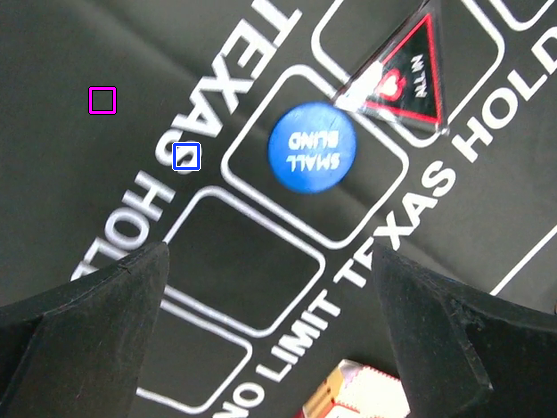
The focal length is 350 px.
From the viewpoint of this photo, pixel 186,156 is 7 inches away.
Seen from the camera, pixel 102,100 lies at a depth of 7 inches.
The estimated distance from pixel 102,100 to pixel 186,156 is 2 inches.
